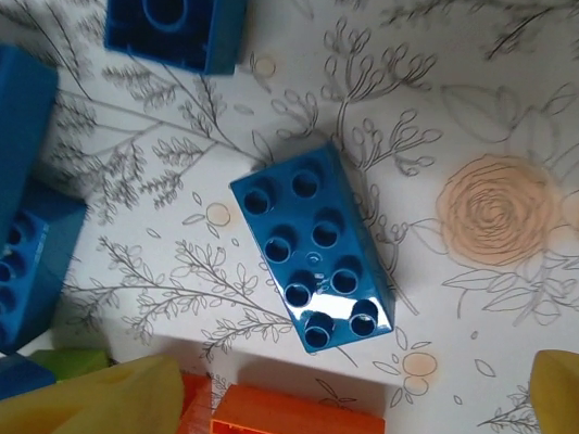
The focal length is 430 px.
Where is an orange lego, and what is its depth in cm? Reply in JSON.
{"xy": [264, 431], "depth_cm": 15.1}
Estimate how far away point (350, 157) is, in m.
0.142
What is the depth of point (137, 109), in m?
0.146
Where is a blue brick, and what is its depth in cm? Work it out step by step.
Pixel: (315, 243)
Edges: (281, 163), (352, 340)
Apparent size = √((352 - 281)² + (340 - 163)²) = 191 px
Physical size ≈ 6.2 cm
Distance = focal length × physical size / apparent size = 430 × 6.2 / 191 = 14.0 cm
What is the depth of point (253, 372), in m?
0.172
